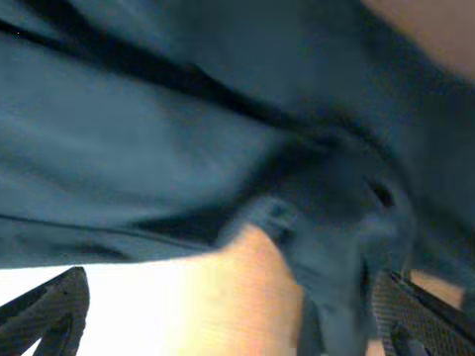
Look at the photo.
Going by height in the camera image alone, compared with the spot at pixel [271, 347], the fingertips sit higher.
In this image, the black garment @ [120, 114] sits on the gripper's left.
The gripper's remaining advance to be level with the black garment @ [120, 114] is 9 cm.
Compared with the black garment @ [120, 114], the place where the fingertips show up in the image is lower.
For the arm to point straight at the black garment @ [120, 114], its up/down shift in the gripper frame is 3 cm up.
